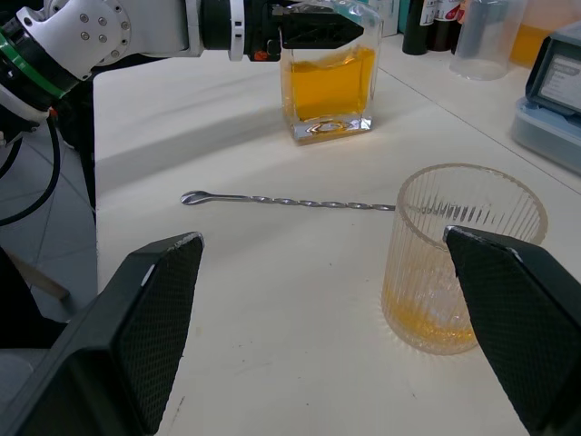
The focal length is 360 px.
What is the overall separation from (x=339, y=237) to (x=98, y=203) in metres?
0.225

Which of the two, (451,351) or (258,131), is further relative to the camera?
(258,131)

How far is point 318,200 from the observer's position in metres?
0.321

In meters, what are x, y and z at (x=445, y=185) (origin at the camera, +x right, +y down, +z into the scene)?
(0.087, -0.016, 0.203)

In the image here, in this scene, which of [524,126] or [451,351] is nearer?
[451,351]

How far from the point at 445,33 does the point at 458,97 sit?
144mm

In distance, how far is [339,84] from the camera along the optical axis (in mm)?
346

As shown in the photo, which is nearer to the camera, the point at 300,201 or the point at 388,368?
the point at 388,368

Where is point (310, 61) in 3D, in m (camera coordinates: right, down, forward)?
(0.018, -0.140, 0.327)

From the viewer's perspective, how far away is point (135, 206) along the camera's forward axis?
33.0 centimetres

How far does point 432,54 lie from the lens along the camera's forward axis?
1.720 feet

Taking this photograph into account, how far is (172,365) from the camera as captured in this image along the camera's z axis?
78 mm

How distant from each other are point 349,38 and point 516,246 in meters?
0.287

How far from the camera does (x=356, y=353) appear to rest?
0.724 ft

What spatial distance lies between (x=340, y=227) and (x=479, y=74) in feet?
1.057

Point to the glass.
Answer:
[450,273]

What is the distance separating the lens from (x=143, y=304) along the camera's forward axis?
65mm

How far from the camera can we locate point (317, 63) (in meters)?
0.328
